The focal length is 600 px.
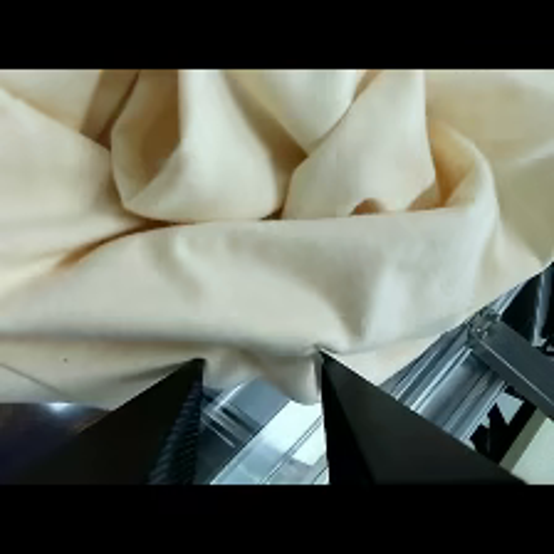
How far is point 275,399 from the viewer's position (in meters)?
0.330

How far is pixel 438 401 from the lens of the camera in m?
0.522

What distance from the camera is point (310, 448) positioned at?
1.229ft

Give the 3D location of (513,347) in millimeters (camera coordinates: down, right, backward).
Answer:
(46, 192, -447)

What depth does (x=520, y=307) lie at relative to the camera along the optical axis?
1.787 feet

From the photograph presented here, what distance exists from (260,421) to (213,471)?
0.037 m

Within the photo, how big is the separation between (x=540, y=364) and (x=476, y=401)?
145 millimetres

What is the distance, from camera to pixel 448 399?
1.760ft

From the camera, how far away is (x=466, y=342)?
18.19 inches

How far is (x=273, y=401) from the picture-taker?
1.084 feet

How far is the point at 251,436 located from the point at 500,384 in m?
0.351

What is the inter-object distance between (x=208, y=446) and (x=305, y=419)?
0.069 metres

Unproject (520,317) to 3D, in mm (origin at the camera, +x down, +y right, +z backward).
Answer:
(30, 246, -557)

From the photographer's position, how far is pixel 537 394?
1.354 feet

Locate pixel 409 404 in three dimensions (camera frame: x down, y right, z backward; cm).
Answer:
(8.6, 10.9, -43.1)

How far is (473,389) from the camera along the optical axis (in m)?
0.572

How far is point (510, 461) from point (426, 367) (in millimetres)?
297

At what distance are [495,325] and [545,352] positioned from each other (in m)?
0.210
